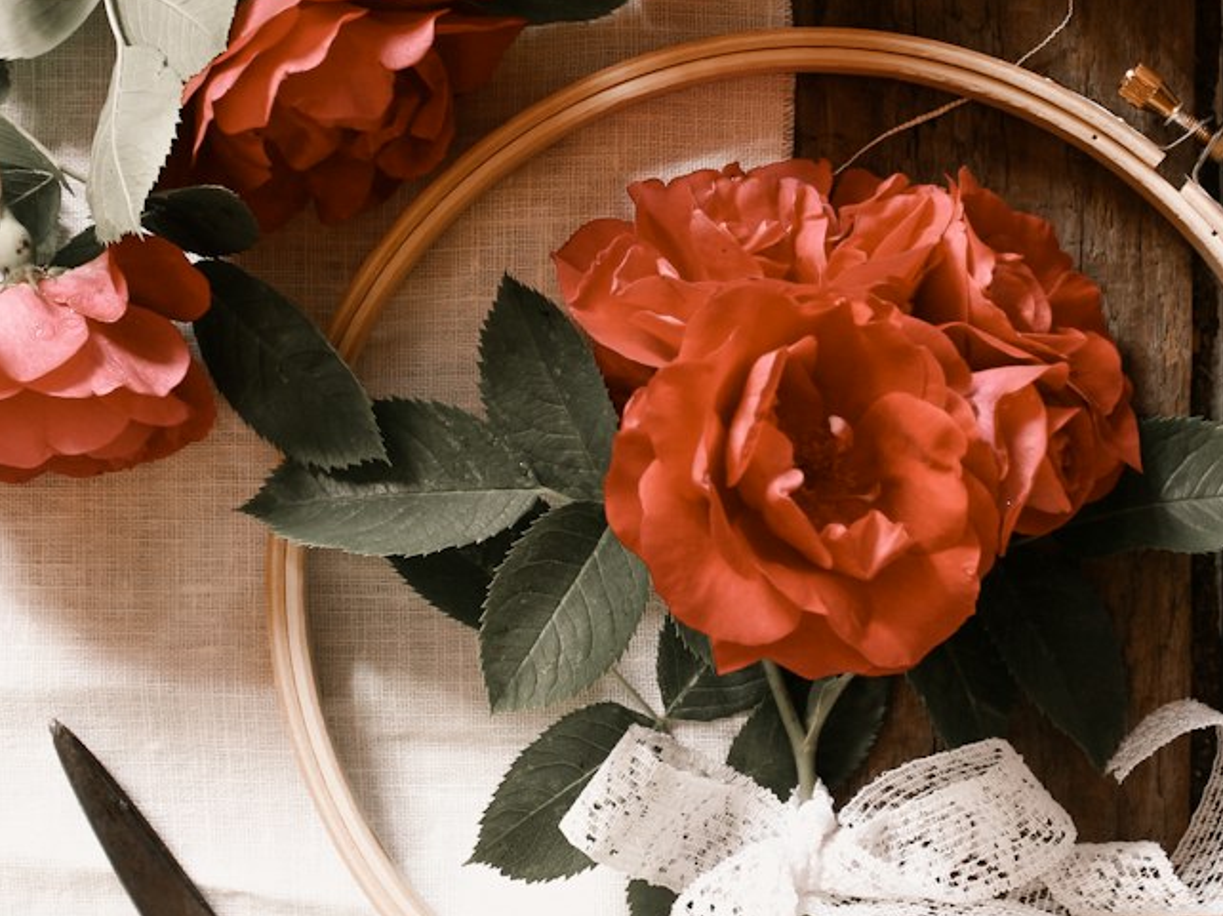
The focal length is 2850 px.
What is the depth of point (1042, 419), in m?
0.501
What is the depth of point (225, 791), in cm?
57.4
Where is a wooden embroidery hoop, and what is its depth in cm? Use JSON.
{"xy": [1164, 202], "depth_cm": 55.5}
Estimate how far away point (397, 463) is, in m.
0.548
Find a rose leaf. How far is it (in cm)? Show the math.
Pixel: (404, 486)
Edge pixels: (248, 513), (526, 471)
Apparent size = sqrt((526 - 248)^2 + (513 - 471)^2) = 281 px
True size: about 5.4 cm
Depth = focal length * true size / apparent size = 2850 * 5.4 / 281 = 54.8 cm
